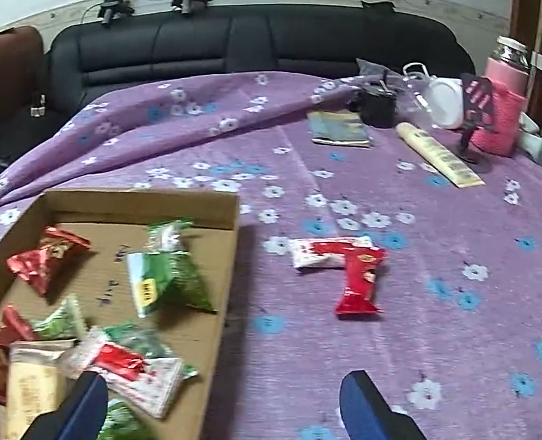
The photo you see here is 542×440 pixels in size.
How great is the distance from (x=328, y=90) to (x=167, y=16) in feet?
3.747

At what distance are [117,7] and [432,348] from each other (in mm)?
1715

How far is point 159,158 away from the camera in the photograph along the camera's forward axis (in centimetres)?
45.6

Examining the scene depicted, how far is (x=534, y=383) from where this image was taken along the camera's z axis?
0.214 meters

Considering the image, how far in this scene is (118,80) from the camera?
4.577 feet

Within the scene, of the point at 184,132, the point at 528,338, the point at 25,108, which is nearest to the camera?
the point at 528,338

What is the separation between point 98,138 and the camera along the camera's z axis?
0.462 metres

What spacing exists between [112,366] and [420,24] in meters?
1.703

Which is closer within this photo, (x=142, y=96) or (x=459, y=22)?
(x=142, y=96)

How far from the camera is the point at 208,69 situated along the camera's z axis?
55.05 inches

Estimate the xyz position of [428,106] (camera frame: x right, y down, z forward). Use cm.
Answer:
(25.3, -18.7, 54.7)

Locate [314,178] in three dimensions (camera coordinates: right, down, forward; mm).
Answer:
(47, -45, 406)

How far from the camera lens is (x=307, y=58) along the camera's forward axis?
1399 millimetres

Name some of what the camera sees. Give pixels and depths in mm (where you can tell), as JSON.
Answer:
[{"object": "shallow cardboard tray", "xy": [227, 269]}, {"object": "red pack", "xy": [360, 280], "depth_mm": 270}, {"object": "white-and-red pack", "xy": [314, 251], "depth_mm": 301}]

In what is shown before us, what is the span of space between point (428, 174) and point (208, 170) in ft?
0.874

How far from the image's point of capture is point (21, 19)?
55.51 inches

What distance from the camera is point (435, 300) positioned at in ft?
0.918

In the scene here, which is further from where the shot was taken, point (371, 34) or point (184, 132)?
point (371, 34)
